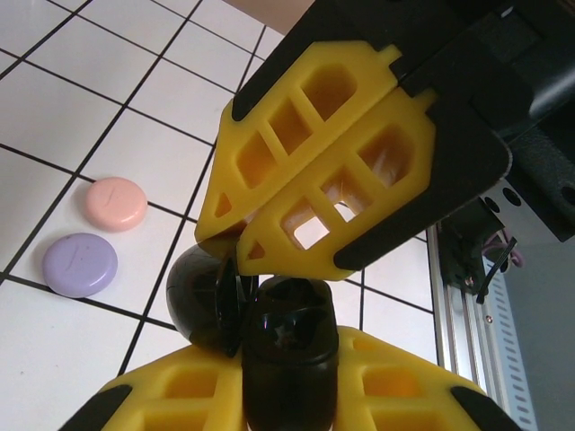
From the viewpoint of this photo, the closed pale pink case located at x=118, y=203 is 291 mm away.
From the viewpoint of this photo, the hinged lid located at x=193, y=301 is 70 mm away.
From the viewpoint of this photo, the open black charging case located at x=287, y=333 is 81 mm away.
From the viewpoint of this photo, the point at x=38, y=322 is 244 mm away.
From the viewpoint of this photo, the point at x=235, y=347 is 73 mm away.
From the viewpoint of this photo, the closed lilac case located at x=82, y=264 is 257 mm away.
